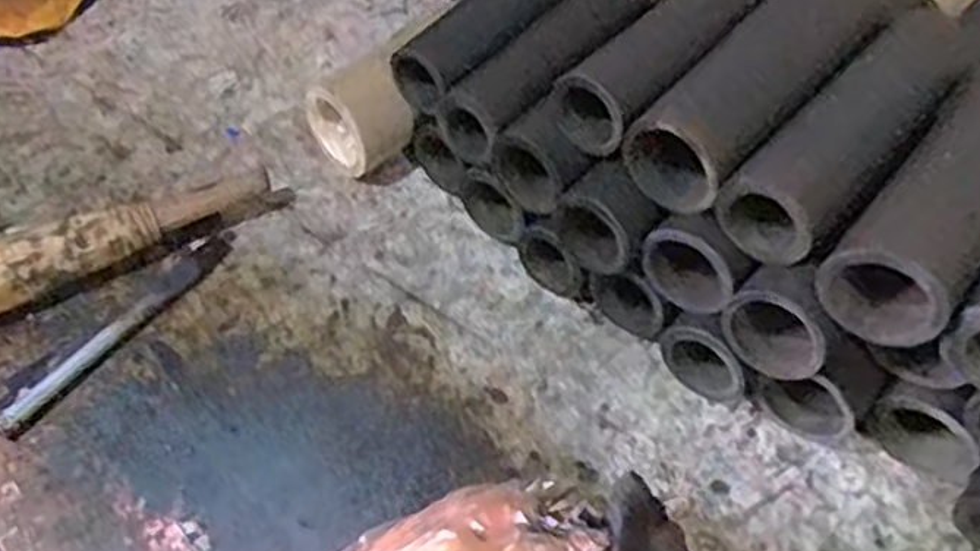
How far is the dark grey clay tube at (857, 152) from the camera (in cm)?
48.5
